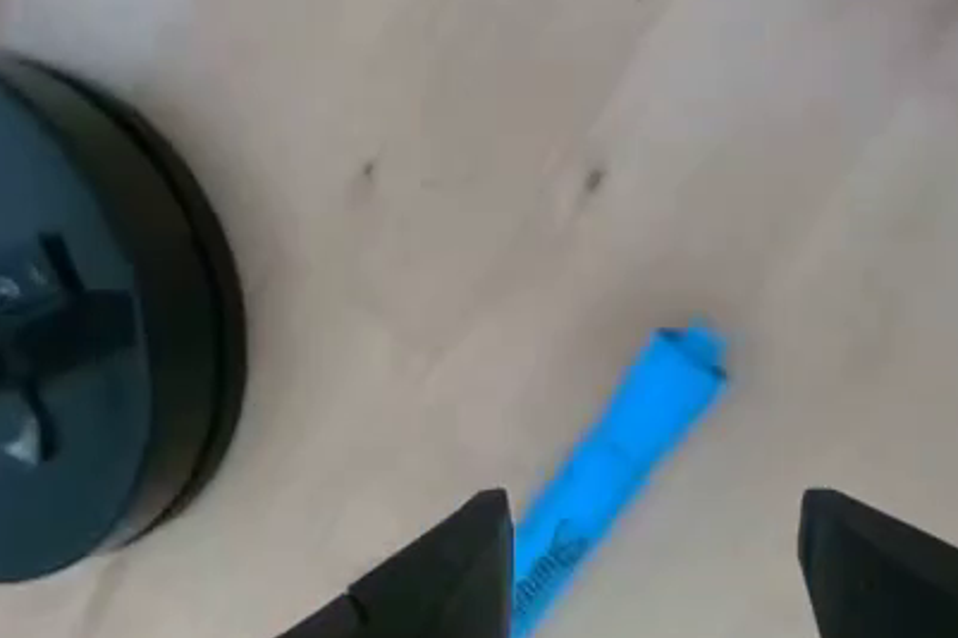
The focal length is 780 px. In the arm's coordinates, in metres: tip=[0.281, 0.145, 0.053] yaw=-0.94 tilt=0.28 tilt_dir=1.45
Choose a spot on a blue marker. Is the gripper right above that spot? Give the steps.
Blue marker: at (617, 467)
Spot straight below the gripper: (680, 439)
Gap right in the image ≈ -0.013 m
Gap up in the image ≈ -0.006 m
Image right, in the arm's axes = (cos(yaw), sin(yaw)) = (cos(-0.94), sin(-0.94)) = (0.590, -0.808)
Image up, in the arm's axes = (-sin(yaw), cos(yaw)) = (0.808, 0.590)
Move = gap right * image right + gap up * image up = -0.013 * (0.590, -0.808) + (-0.006) * (0.808, 0.590) = (-0.013, 0.007) m
Target = tip + move = (0.281, 0.145) + (-0.013, 0.007) = (0.268, 0.152) m
Length of the move = sqrt((-0.013)^2 + 0.007^2) = 0.015 m
Lined up (within 0.02 m)? 0.015 < 0.02, so yes
